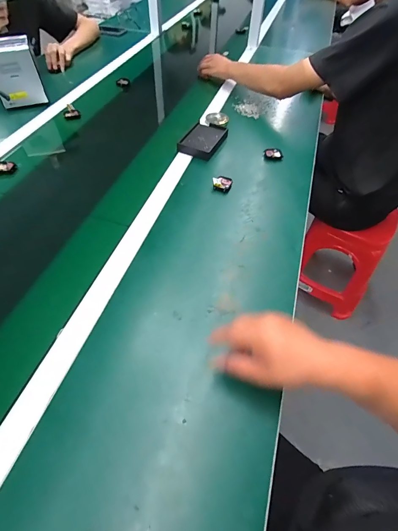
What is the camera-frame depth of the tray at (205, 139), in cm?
78.3
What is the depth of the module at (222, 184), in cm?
67.6
